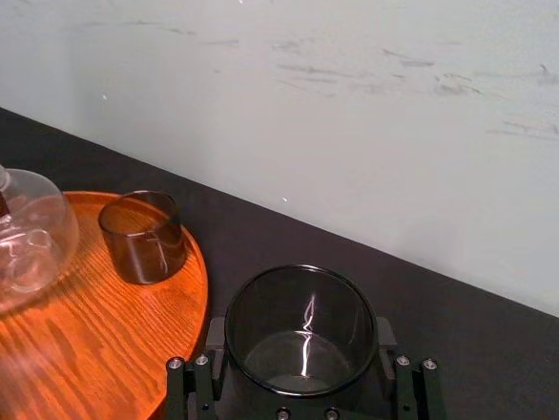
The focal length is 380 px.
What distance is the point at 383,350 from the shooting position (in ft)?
0.52

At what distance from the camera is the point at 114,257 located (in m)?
0.33

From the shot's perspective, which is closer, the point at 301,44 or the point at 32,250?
the point at 32,250

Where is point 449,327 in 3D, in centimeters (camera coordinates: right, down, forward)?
(14.5, 10.0, 31.3)

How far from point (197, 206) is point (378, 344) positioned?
335 mm

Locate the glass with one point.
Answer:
[303,318]

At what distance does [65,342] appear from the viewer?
291 millimetres

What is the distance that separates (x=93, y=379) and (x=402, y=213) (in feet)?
0.98

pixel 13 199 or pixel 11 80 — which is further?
pixel 11 80

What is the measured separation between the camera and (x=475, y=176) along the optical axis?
12.39 inches

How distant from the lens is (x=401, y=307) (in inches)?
12.97

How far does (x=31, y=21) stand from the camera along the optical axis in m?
0.54

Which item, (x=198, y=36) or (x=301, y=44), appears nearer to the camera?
(x=301, y=44)

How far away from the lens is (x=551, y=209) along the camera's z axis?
11.61 inches

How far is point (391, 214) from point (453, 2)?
7.42 inches

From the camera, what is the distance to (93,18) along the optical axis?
47.3 centimetres

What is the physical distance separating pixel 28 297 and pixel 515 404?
37.7 cm

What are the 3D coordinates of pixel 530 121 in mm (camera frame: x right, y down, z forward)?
(187, -66, 275)
